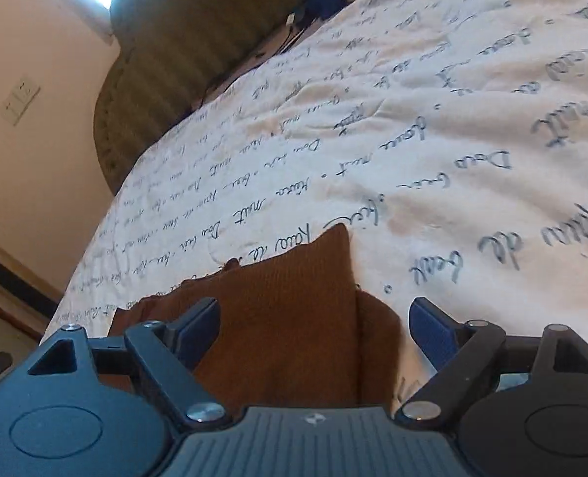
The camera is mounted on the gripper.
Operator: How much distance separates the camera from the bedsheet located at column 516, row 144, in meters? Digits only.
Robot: 0.172
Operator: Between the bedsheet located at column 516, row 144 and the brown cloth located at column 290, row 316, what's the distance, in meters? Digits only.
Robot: 0.169
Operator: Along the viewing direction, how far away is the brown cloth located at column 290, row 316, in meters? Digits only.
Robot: 0.225
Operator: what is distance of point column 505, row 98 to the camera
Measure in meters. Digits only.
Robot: 0.185
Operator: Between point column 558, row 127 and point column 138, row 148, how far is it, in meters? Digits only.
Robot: 1.227
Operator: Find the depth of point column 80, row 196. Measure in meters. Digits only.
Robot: 1.135
